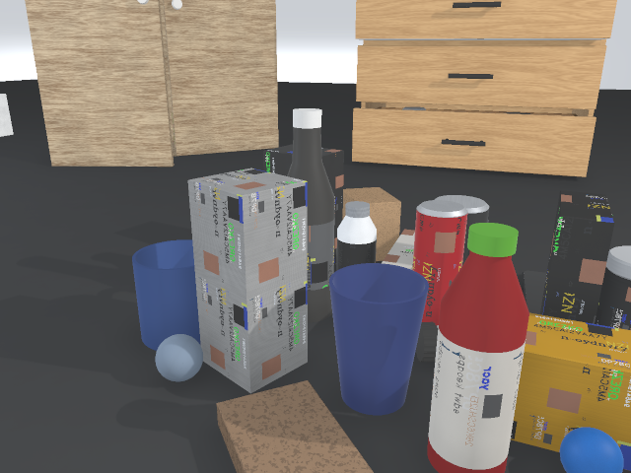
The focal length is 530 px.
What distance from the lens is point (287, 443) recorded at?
0.379m

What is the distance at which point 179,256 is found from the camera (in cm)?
58.7

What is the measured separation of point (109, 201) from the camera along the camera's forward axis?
1065 mm

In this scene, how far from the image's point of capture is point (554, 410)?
0.393 meters

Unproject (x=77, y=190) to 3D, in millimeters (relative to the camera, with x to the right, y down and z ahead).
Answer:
(-517, -100, 1147)

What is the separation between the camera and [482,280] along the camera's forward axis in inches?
13.10

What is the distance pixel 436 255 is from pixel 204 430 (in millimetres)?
284

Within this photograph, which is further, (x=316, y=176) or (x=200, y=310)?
(x=316, y=176)

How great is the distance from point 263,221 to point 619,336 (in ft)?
0.959

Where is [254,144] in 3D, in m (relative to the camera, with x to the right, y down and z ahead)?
(-0.185, -0.281, 1.609)

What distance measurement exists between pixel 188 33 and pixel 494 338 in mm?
1338

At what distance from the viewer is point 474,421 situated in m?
0.353

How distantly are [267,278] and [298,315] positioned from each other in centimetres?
6.1

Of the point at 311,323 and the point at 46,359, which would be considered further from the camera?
the point at 311,323

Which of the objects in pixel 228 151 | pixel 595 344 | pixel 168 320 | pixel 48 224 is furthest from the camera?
pixel 228 151

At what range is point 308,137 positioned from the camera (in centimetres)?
54.0

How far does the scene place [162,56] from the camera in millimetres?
1283
